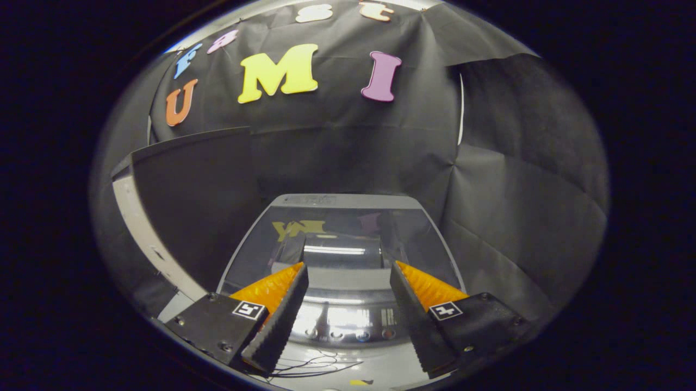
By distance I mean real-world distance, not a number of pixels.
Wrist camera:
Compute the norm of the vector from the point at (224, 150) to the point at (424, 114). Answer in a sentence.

Measured in 3D, the distance from the point at (224, 150) to the point at (424, 114) is 713 mm.

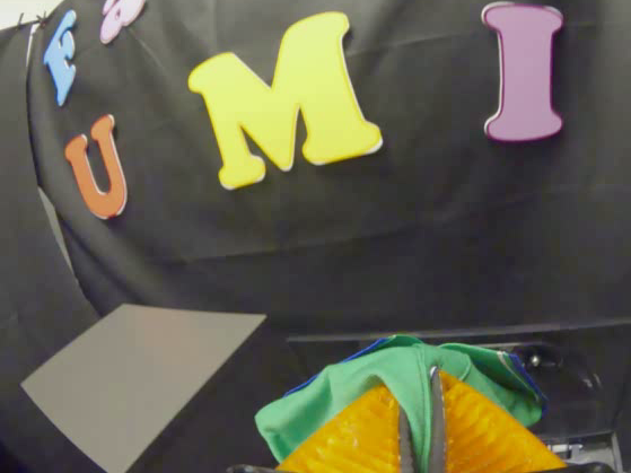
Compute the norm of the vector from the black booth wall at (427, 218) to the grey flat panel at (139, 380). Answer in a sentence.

Measured in 3D, the distance from the black booth wall at (427, 218) to the grey flat panel at (139, 380) is 565 mm.

